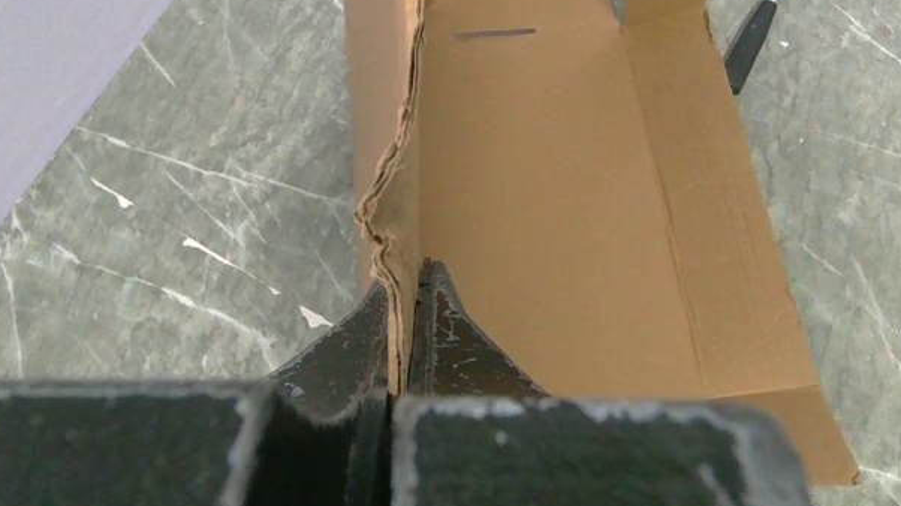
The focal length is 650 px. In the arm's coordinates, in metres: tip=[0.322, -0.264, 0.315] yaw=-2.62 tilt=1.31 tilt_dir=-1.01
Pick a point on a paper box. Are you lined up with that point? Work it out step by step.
Paper box: pixel (563, 178)
Going straight down, the gripper lands at: (515, 410)
Offset right in the image ≈ 0.040 m
Offset up in the image ≈ 0.135 m
Image right, in the arm's axes = (cos(yaw), sin(yaw)) = (cos(-2.62), sin(-2.62)) = (-0.867, -0.498)
Image up, in the arm's axes = (-sin(yaw), cos(yaw)) = (0.498, -0.867)
Move = offset right × image right + offset up × image up = 0.040 × (-0.867, -0.498) + 0.135 × (0.498, -0.867) = (0.033, -0.137) m
New position = tip + move = (0.322, -0.264) + (0.033, -0.137) = (0.355, -0.401) m
Length of the move = √(0.033² + (-0.137)²) = 0.141 m
Lined up (within 0.02 m)? 0.141 ≥ 0.02, so no
